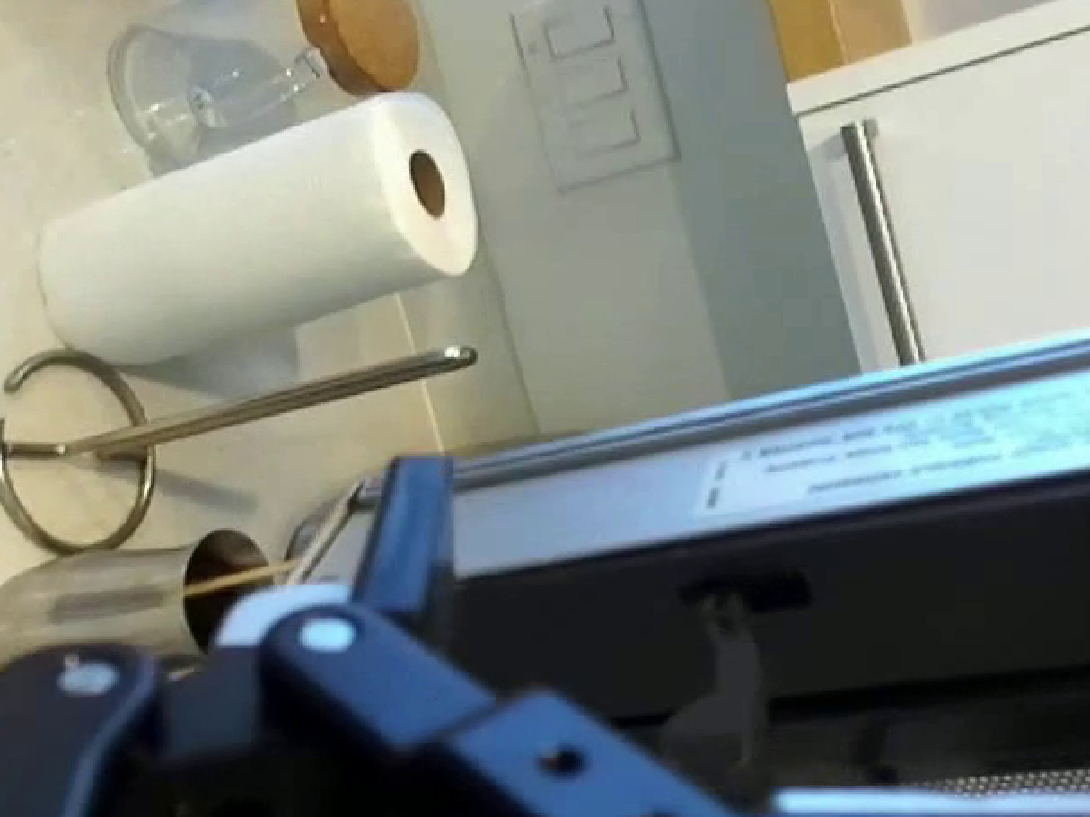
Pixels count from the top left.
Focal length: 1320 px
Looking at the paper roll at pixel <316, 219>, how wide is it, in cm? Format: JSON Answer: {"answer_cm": 11.8}
